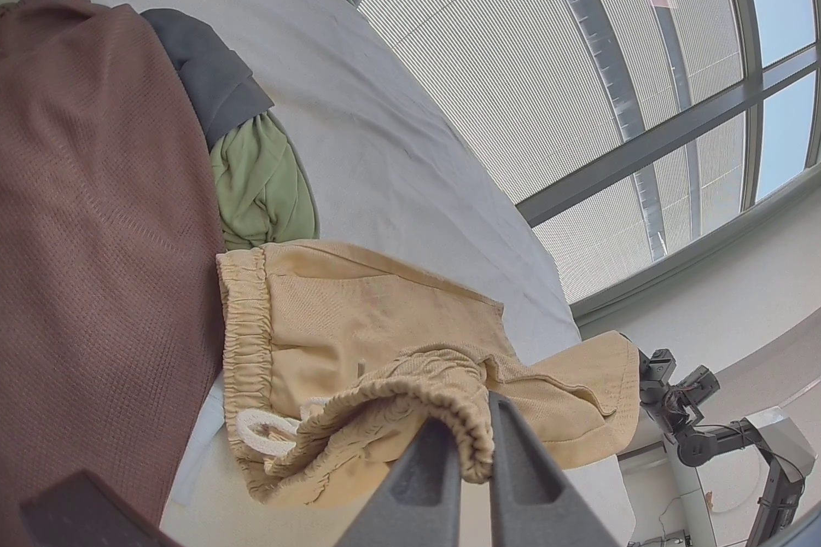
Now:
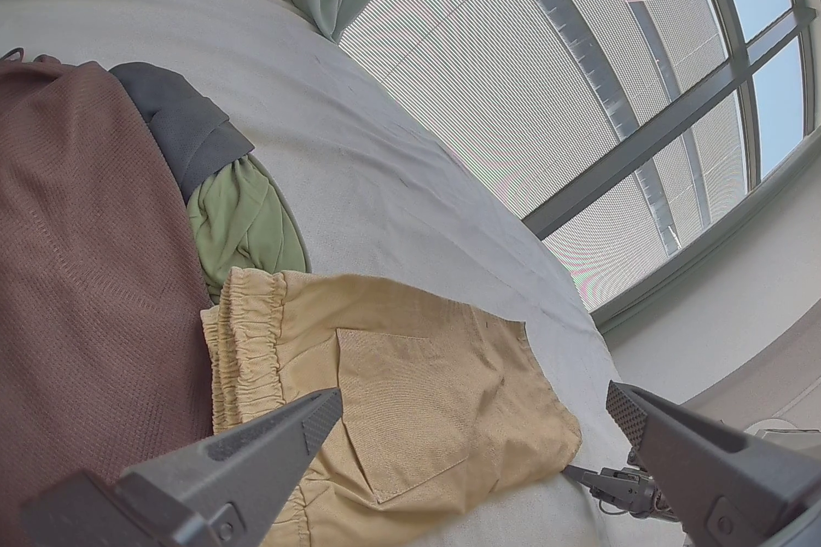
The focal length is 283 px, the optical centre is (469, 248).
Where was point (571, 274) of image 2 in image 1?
[556, 264]
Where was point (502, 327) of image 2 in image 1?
[484, 306]
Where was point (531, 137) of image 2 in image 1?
[537, 125]
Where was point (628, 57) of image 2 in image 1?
[644, 61]
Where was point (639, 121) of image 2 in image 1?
[645, 125]
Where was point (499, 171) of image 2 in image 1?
[500, 154]
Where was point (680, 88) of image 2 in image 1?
[691, 99]
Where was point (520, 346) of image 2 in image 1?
[499, 326]
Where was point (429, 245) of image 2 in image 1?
[426, 217]
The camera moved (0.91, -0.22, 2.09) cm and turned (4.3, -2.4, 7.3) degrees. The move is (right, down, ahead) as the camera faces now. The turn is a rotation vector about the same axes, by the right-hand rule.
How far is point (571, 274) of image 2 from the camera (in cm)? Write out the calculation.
Same point in image 1: (556, 264)
Lens distortion: small
Without the rotation = (556, 264) rotated by (-4.3, 2.4, -7.3) degrees = (572, 274)
Parallax in x = 572 − 571 = 1 px, too small to triangulate
Estimated depth ≈ 175.4 cm
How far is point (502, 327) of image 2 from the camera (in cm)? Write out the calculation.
Same point in image 1: (484, 306)
Lens distortion: small
Without the rotation = (484, 306) rotated by (-4.3, 2.4, -7.3) degrees = (505, 326)
Parallax in x = 505 − 502 = 3 px, too small to triangulate
Estimated depth ≈ 45.7 cm
